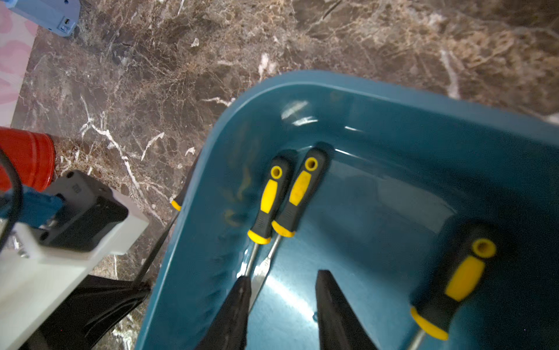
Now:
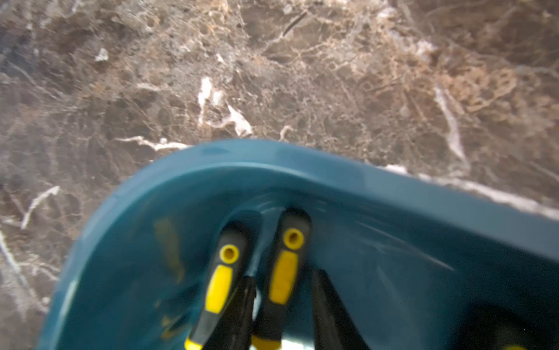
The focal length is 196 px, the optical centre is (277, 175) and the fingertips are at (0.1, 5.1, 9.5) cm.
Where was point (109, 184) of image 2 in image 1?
[196, 130]
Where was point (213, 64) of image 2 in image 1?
[270, 44]
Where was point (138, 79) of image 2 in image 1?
[218, 57]
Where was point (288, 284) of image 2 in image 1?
[302, 193]
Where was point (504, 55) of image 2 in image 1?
[505, 19]
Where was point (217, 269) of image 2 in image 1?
[268, 182]
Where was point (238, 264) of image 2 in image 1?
[282, 181]
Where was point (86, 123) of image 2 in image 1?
[183, 89]
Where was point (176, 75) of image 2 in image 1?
[244, 53]
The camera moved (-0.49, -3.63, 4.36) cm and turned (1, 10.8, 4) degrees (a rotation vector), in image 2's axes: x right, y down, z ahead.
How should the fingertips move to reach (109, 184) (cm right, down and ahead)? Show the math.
Match in image 1: (196, 130)
Lens distortion: small, but non-square pixels can throw off triangulation
Depth by eye: about 12.9 cm
Right of the camera = (x - centre x) * depth / focal length = (109 - 277) * 12.9 / 196 = -11.1 cm
Down from the camera = (y - centre y) * depth / focal length = (184 - 175) * 12.9 / 196 = 0.6 cm
From the fingertips = (right, down, depth) - fingertips = (-11.1, 0.6, 12.9) - (0.1, 5.1, 9.5) = (-11.2, -4.5, 3.4) cm
If I closed now, would that point be between the fingertips? no
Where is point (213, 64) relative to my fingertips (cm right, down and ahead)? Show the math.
Match in image 1: (270, 44)
Lens distortion: small, but non-square pixels can throw off triangulation
Depth by eye: about 11.8 cm
Right of the camera: about -3.9 cm
Down from the camera: about -6.2 cm
From the fingertips = (right, down, depth) - fingertips = (-3.9, -6.2, 11.8) - (0.1, 5.1, 9.5) = (-4.0, -11.3, 2.3) cm
If I closed now, would that point be between the fingertips? no
